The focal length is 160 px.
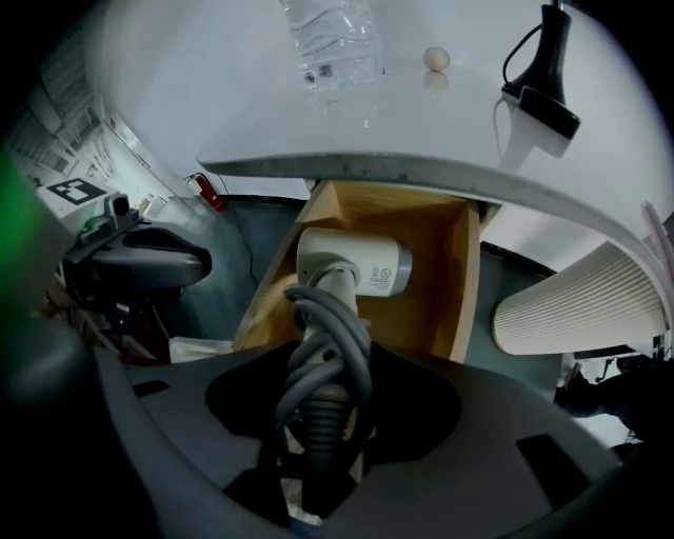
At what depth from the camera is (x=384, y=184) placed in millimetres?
205

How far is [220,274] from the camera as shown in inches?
44.70

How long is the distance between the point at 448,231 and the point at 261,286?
28.4cm

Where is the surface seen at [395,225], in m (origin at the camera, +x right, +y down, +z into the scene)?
(0.107, -0.075, 0.273)

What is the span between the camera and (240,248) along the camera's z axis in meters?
1.19

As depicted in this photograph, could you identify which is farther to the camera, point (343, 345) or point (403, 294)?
point (403, 294)

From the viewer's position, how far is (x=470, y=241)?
0.477 ft

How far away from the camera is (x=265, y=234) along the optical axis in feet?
3.87

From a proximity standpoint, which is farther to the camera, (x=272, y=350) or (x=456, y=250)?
(x=456, y=250)

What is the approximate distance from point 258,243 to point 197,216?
53.43 inches

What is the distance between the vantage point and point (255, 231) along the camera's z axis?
4.017ft

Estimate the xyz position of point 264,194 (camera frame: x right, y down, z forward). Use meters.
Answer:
(-0.594, -0.609, 1.196)

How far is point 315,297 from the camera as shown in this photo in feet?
0.33

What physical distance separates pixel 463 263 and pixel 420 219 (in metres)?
0.12

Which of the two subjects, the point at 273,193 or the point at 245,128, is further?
the point at 273,193

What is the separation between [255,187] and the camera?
1154 mm

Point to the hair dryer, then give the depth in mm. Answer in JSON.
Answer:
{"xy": [353, 265], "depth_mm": 146}

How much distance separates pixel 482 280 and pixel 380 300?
2.650 feet
